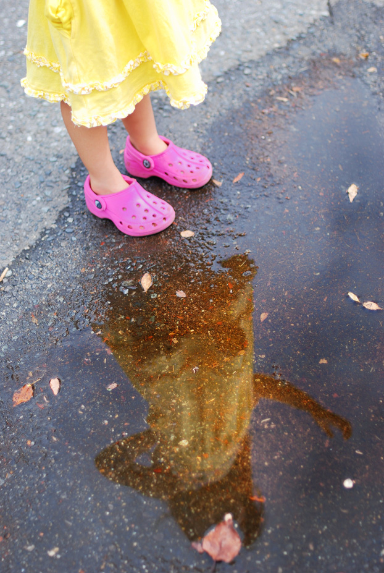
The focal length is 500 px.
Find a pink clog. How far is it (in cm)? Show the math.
Position in the image: (131, 209)
Endpoints: (85, 196), (173, 220)
Span in pixels = √((173 − 85)² + (220 − 196)²) = 91 px
True span ≈ 15.9 cm
Depth = focal length × true span / span in pixels = 500 × 15.9 / 91 = 87.4 cm
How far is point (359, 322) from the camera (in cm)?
76.4
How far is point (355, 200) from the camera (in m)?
0.905
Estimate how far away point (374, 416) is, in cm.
68.1
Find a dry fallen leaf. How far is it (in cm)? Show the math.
Position in the image: (221, 541)
Endpoints: (208, 554), (234, 528)
Span in pixels = √((234 − 208)² + (554 − 528)²) = 37 px
True span ≈ 4.4 cm
Depth = focal length × true span / span in pixels = 500 × 4.4 / 37 = 59.5 cm
